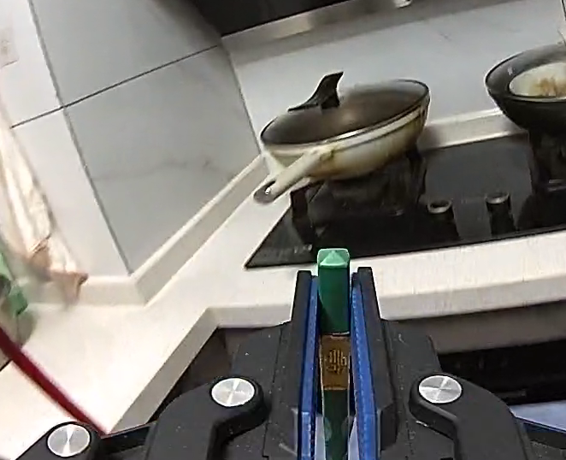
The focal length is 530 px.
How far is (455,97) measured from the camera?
3.651 feet

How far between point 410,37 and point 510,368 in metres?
0.74

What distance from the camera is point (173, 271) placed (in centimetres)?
96.0

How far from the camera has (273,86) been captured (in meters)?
1.26

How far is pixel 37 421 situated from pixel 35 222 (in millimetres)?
346

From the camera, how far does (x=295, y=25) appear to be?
1.11 m

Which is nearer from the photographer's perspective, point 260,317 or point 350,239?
point 260,317

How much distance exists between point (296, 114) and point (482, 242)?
443 millimetres

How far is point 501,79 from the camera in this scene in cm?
84.9

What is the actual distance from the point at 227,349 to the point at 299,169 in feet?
1.08

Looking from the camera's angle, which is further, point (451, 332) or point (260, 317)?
point (260, 317)

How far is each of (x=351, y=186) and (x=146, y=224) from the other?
0.38 meters

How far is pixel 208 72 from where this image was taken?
115.9 centimetres

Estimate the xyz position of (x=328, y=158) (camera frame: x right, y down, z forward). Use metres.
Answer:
(0.074, -0.115, 0.848)

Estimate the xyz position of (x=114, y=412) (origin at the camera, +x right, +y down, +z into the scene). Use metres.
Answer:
(-0.218, 0.239, 0.634)

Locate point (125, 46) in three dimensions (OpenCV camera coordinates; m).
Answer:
(-0.298, -0.329, 0.908)

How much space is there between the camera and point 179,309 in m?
0.84

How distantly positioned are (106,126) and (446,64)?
0.72 meters

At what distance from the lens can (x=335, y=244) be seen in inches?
34.24

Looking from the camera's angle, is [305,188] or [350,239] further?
[305,188]

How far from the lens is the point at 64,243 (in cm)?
89.9

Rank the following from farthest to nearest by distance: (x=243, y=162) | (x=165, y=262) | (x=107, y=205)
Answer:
(x=243, y=162) → (x=165, y=262) → (x=107, y=205)

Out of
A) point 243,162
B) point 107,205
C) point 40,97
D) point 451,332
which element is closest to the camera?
point 451,332
